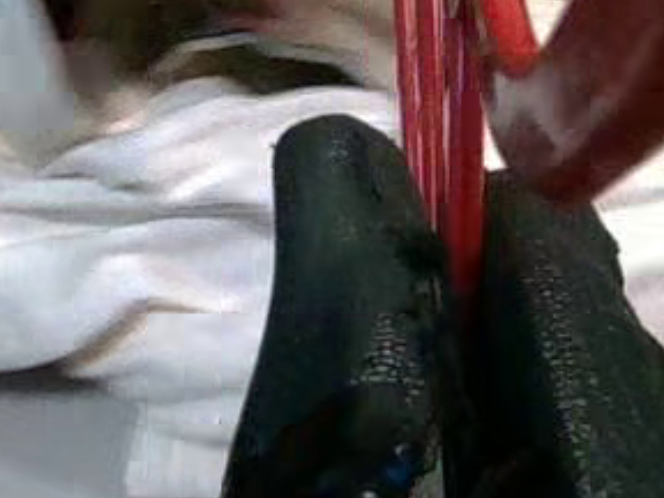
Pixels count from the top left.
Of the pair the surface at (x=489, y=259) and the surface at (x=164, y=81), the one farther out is the surface at (x=164, y=81).
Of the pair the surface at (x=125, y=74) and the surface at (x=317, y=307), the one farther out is the surface at (x=125, y=74).
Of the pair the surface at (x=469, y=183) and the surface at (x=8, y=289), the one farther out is the surface at (x=8, y=289).
